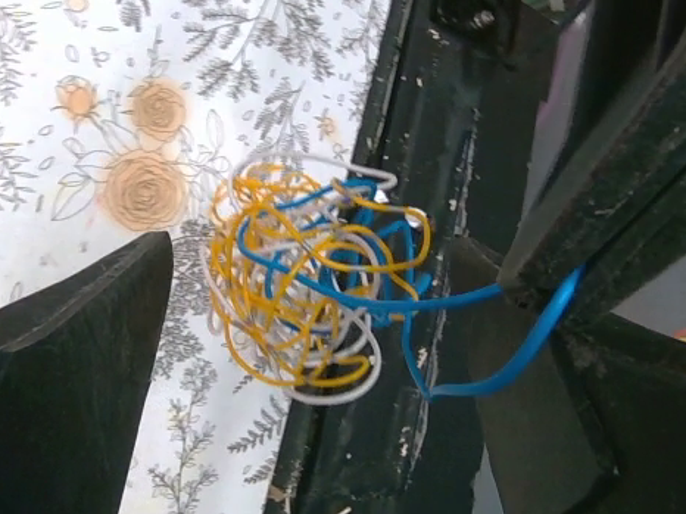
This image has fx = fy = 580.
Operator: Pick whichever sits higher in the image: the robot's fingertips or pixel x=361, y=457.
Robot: The robot's fingertips
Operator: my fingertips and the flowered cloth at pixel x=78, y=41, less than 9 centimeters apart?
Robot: No
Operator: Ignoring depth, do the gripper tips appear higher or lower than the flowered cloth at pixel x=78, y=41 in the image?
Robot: Lower
